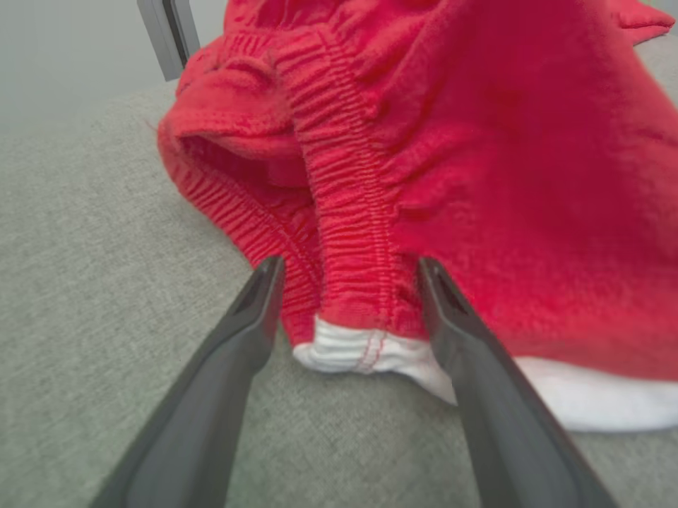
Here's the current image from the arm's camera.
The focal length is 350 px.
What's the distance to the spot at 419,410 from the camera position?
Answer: approximately 9 cm
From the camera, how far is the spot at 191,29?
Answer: approximately 47 cm
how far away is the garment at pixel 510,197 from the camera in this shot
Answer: approximately 10 cm
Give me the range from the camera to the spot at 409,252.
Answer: approximately 10 cm
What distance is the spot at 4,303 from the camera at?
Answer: approximately 12 cm
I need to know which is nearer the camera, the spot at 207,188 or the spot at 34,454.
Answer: the spot at 34,454
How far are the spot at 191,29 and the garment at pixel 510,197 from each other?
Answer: approximately 54 cm
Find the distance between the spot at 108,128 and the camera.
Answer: approximately 19 cm
